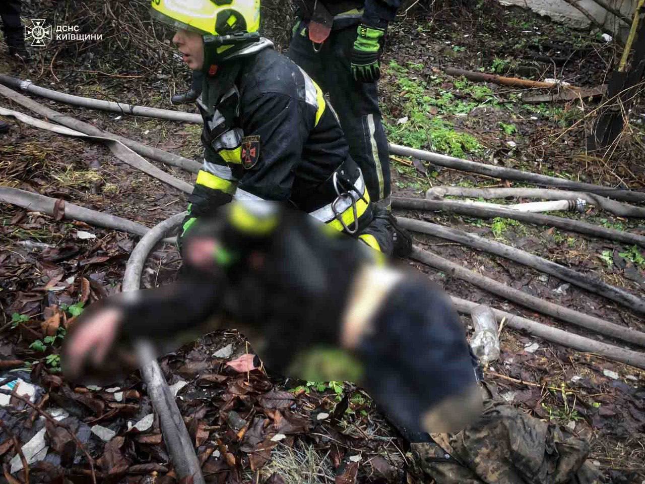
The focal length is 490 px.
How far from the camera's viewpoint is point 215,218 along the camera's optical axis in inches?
56.2

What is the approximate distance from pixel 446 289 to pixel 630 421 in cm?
131

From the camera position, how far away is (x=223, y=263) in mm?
1358

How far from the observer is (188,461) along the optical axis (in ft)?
7.02

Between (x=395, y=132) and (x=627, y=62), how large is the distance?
91.7 inches

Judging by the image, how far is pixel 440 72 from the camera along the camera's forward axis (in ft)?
22.3

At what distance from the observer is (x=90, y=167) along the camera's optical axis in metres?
4.25

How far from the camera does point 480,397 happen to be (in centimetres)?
224

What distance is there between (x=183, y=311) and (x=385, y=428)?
1496 millimetres

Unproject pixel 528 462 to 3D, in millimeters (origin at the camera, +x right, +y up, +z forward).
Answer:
(902, -966, 2146)

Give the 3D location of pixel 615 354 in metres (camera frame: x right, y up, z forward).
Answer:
(1.79, -0.69, 3.00)

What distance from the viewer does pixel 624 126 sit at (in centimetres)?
493

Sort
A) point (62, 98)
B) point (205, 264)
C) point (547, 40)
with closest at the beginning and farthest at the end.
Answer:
1. point (205, 264)
2. point (62, 98)
3. point (547, 40)

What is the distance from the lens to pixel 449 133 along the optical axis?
531cm

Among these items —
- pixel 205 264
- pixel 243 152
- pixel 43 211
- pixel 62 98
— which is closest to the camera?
pixel 205 264

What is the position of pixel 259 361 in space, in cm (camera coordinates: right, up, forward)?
(-35, -66, 273)

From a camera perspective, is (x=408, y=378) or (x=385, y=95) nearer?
(x=408, y=378)

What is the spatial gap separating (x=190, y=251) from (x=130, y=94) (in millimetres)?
5095

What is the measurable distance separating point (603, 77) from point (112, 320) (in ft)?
22.4

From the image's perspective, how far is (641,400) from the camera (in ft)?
9.36

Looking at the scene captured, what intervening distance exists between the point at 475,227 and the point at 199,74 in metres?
2.57

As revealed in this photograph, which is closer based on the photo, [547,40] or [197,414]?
[197,414]
